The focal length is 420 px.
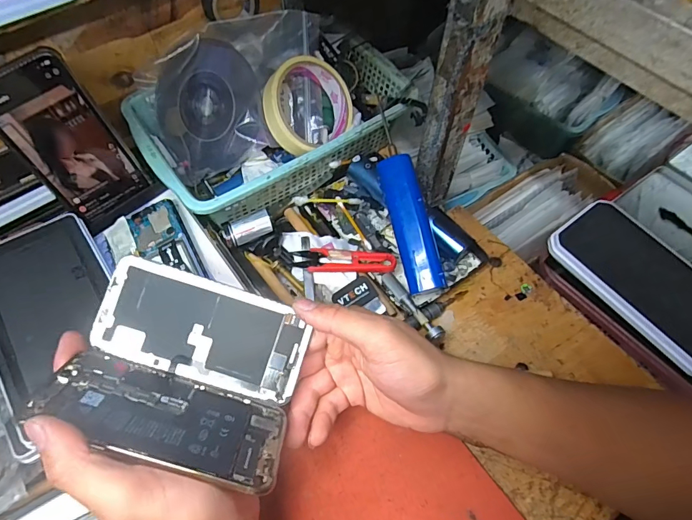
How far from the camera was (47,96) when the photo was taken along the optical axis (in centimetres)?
32.9

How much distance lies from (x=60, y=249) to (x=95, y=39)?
20.1 cm

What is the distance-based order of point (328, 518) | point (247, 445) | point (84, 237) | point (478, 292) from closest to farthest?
point (247, 445) < point (328, 518) < point (84, 237) < point (478, 292)

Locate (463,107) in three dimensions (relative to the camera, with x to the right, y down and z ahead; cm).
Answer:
(9.6, -12.5, 35.4)

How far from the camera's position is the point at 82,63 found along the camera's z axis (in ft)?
1.296

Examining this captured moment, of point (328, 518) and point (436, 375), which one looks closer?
point (436, 375)

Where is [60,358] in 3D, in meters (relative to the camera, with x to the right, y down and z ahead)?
(-0.180, 0.062, 0.251)

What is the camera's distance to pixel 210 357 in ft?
0.913

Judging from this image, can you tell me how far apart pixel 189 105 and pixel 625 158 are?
56.3 centimetres

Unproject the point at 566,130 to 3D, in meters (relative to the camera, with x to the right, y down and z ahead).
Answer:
(0.332, -0.194, 0.657)

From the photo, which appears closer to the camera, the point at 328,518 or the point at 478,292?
the point at 328,518

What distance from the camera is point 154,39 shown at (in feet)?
1.380

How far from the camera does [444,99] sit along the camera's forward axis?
0.349 metres

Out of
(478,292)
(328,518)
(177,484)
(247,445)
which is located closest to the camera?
(177,484)

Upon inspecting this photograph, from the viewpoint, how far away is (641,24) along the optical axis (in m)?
0.245

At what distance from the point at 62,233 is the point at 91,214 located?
1.42 inches

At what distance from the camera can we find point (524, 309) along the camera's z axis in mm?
399

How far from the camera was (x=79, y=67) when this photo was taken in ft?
1.302

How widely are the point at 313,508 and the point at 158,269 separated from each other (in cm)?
21.5

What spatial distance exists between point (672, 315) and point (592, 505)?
18.6 cm

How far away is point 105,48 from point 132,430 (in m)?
0.364

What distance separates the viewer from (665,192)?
1.647 feet
